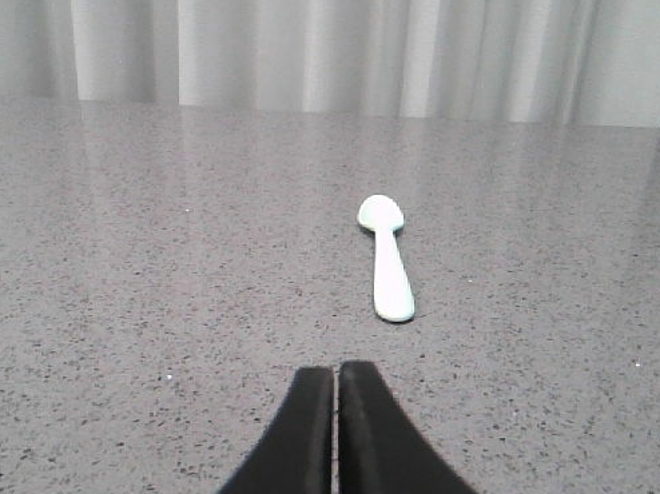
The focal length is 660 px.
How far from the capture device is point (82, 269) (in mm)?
399

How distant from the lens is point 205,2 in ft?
2.45

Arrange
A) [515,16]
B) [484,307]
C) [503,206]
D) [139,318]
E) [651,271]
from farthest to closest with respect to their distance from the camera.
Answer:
[515,16]
[503,206]
[651,271]
[484,307]
[139,318]

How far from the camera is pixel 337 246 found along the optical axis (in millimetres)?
446

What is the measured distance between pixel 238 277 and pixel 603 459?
219 millimetres

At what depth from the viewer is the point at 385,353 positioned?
33.4 cm

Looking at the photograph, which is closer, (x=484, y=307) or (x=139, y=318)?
(x=139, y=318)

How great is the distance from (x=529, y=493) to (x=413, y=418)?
0.183ft

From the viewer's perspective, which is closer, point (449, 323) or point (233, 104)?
point (449, 323)

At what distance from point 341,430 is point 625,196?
524 millimetres

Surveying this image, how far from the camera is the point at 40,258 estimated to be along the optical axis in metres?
0.41

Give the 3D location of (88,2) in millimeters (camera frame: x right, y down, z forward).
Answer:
(-266, -271, 743)

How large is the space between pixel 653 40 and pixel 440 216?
1.434 ft

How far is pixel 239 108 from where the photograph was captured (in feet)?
2.69

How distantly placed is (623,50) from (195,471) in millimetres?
725

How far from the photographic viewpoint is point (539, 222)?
0.50 meters

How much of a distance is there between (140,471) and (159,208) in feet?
0.88

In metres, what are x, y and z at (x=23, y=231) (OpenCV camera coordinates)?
(-0.202, -0.010, 0.445)

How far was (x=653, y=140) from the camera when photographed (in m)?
0.73

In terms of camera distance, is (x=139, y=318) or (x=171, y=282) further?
(x=171, y=282)

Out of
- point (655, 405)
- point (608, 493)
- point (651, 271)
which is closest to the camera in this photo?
point (608, 493)

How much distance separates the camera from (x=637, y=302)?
396 millimetres

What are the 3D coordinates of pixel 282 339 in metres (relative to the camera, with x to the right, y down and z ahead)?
(-0.024, 0.047, 0.340)
